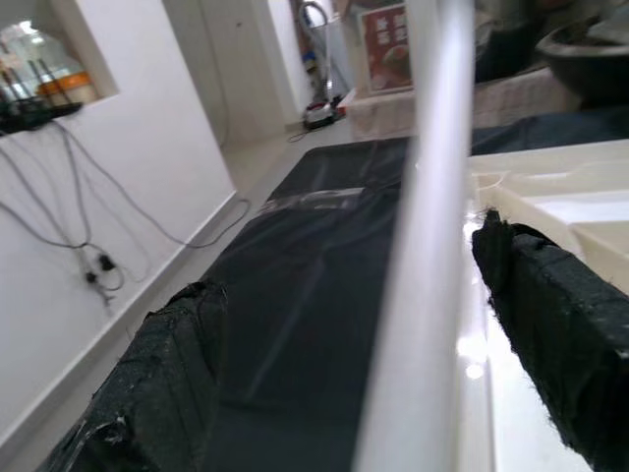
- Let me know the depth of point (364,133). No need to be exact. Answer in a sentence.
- Point (364,133) sits about 107 centimetres away.
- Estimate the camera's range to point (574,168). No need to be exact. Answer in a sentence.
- That's 44 centimetres.
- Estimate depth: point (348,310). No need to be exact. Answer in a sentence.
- It's about 36 centimetres away.
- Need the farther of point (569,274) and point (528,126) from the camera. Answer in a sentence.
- That's point (528,126).
